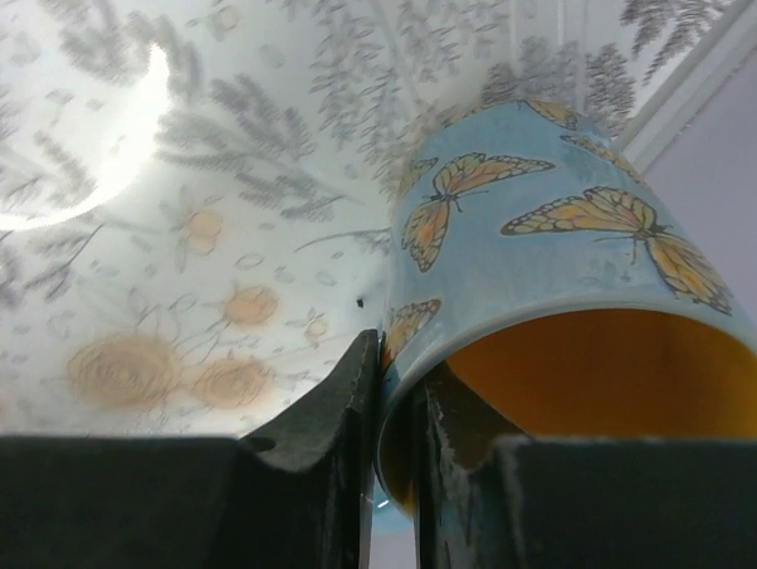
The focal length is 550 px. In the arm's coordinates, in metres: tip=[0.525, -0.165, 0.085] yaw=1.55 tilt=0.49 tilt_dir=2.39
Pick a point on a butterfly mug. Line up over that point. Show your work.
Butterfly mug: pixel (558, 292)
Going straight down, the gripper lands at: (332, 234)
Error right in the image ≈ 0.019 m
Error up in the image ≈ 0.035 m, ignoring height (the point only appears below the landing spot because of the viewpoint)
Image right, in the arm's axes = (cos(yaw), sin(yaw)) = (cos(1.55), sin(1.55)) = (0.021, 1.000)
Image up, in the arm's axes = (-sin(yaw), cos(yaw)) = (-1.000, 0.021)
Move = error right × image right + error up × image up = 0.019 × (0.021, 1.000) + 0.035 × (-1.000, 0.021) = (-0.035, 0.020) m
Goal = tip + move = (0.525, -0.165) + (-0.035, 0.020) = (0.490, -0.145) m
Distance to move = √((-0.035)² + 0.020²) = 0.040 m
Lined up already (within 0.02 m)? 0.040 ≥ 0.02, so no
